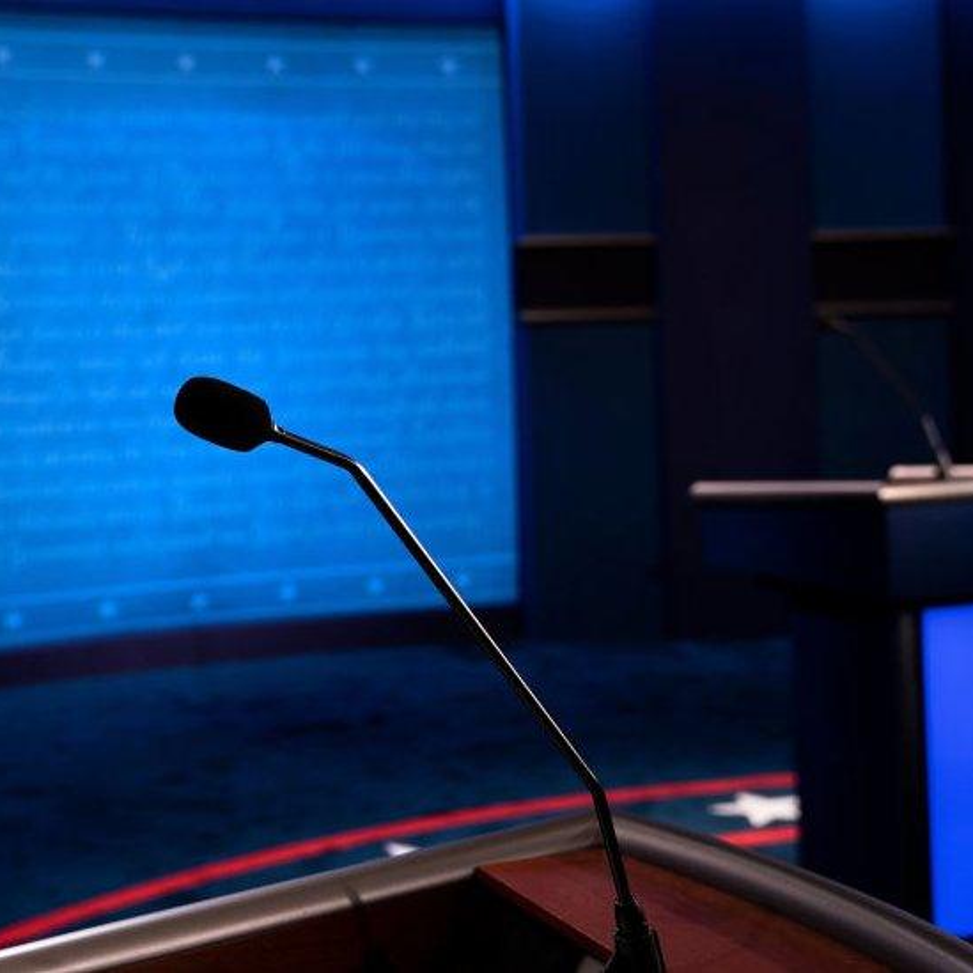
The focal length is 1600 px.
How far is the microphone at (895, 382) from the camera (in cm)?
298.5
